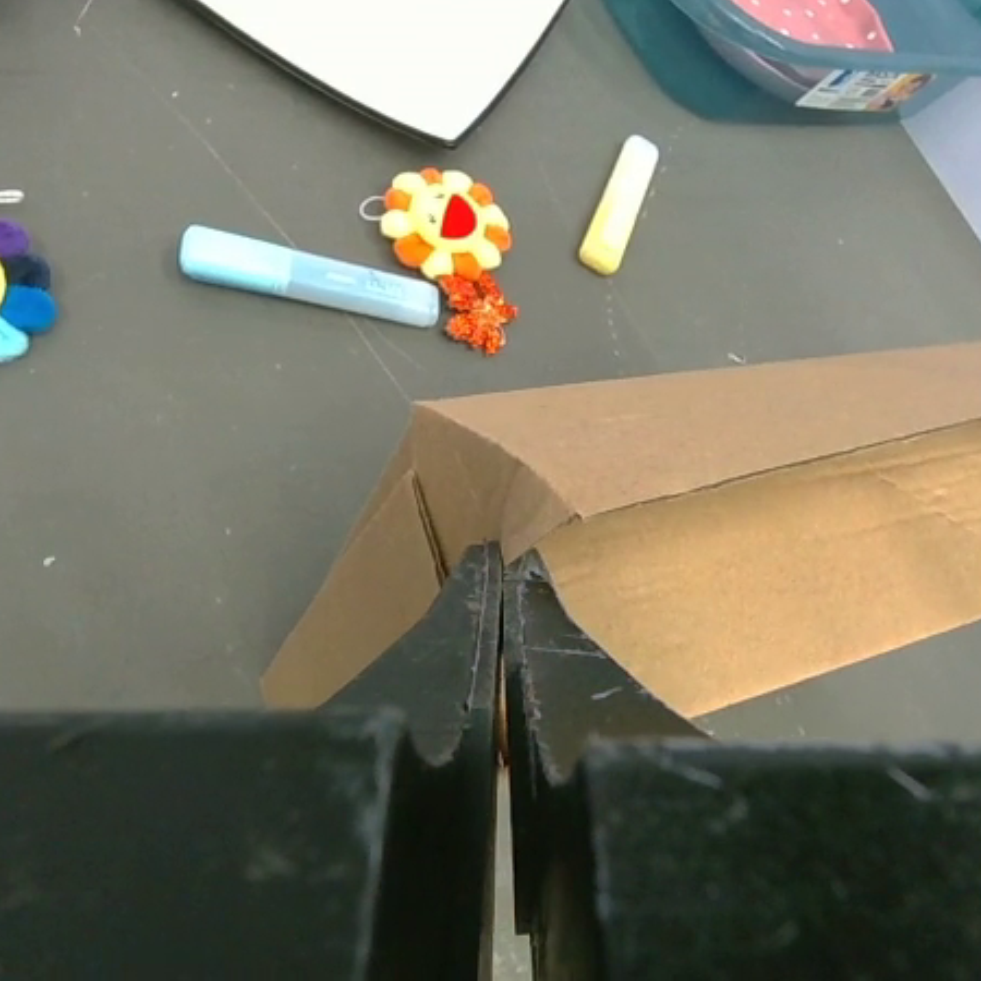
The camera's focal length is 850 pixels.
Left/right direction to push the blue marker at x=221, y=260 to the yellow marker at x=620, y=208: right.
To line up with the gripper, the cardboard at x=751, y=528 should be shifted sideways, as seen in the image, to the left.
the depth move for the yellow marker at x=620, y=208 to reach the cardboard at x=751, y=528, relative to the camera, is closer
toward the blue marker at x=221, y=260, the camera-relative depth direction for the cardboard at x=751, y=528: farther
